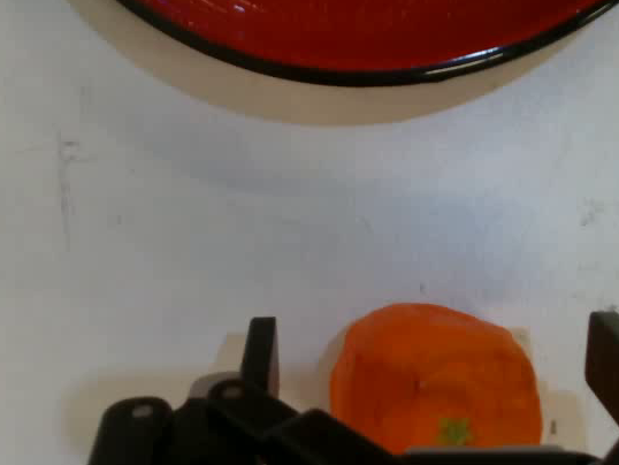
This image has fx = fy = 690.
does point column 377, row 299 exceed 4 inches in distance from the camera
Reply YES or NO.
YES

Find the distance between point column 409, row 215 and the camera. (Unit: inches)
~9 inches

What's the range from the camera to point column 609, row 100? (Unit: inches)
~9 inches

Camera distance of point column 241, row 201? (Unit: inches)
~10 inches

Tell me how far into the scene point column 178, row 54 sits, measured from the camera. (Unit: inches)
~10 inches

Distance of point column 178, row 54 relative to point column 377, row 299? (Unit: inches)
~4 inches

